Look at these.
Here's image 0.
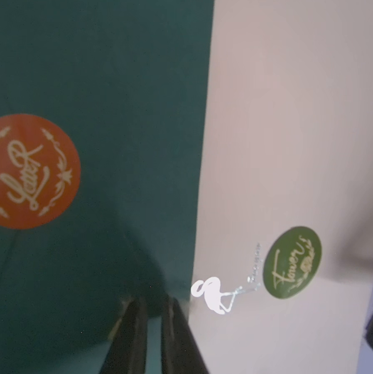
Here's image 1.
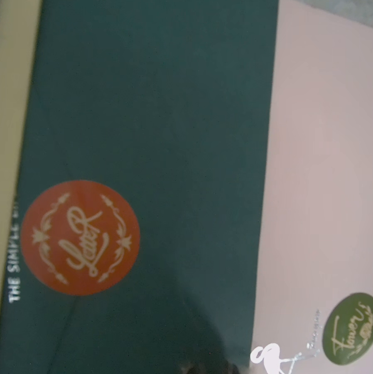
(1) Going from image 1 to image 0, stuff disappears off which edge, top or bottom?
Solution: top
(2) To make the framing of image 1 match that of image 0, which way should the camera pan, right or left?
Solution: right
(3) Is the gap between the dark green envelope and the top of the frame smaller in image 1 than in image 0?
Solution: no
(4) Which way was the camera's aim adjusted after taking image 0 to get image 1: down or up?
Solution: up
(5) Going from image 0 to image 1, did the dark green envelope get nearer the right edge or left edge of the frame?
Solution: right edge
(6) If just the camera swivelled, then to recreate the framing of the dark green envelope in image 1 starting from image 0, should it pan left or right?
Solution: left
